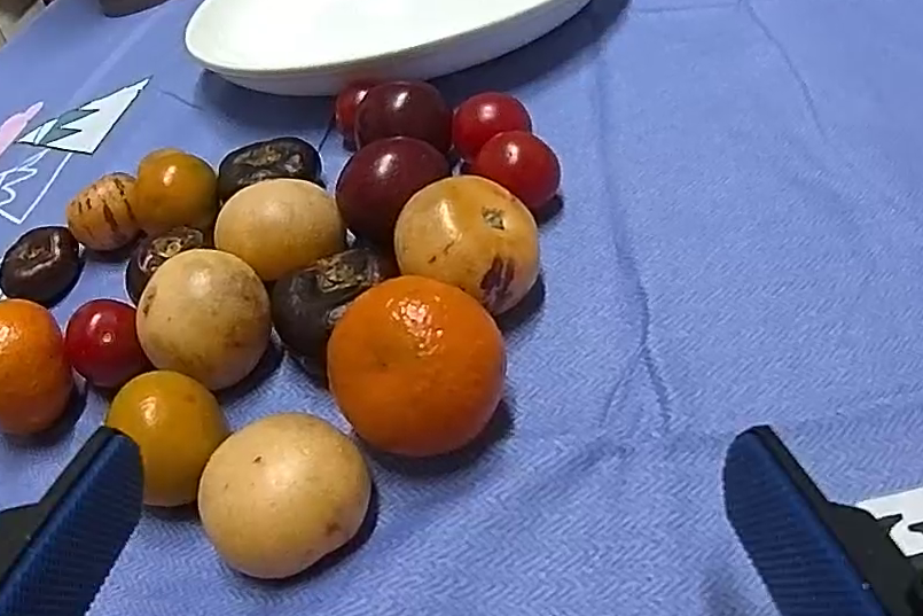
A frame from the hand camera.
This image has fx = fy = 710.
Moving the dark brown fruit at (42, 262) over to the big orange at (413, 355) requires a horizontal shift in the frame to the right.
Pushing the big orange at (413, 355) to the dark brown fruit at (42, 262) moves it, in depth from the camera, farther
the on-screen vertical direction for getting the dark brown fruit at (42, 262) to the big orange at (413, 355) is down
